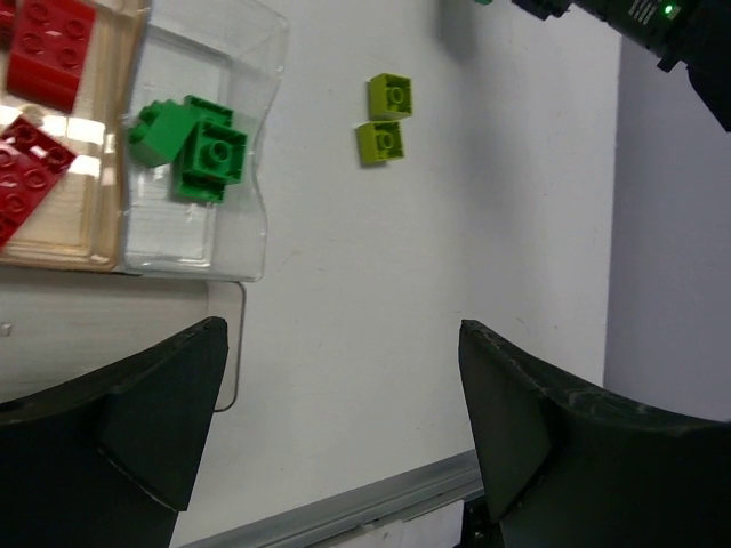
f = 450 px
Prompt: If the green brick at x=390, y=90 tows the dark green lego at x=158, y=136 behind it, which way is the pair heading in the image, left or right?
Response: Right

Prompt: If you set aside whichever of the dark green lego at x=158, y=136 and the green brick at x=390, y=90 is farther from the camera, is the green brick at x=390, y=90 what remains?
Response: No

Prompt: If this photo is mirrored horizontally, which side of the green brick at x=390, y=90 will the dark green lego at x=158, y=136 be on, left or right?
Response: Right

